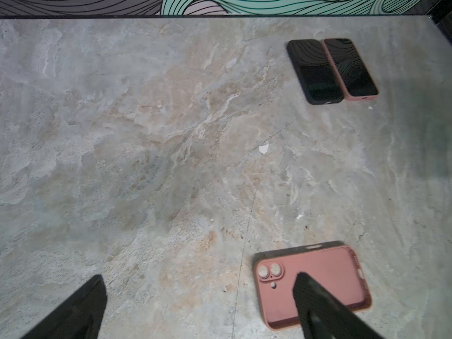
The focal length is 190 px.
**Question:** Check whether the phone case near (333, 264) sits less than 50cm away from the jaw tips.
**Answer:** yes

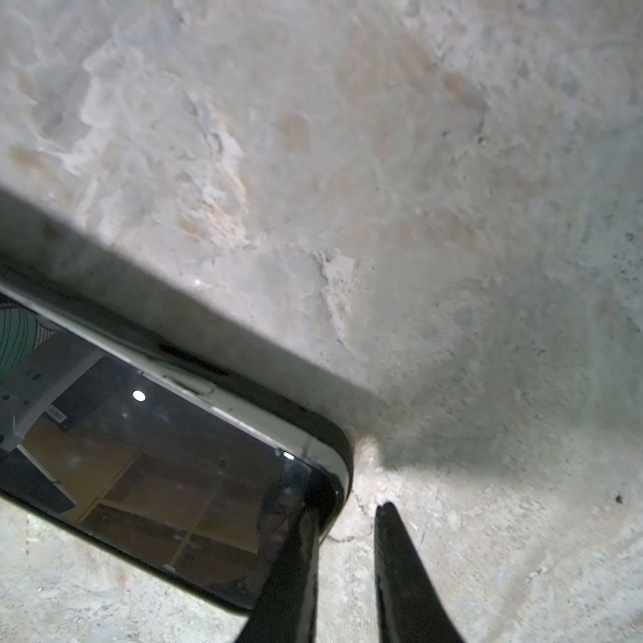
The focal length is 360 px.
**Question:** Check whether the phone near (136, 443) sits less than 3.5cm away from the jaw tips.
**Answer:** no

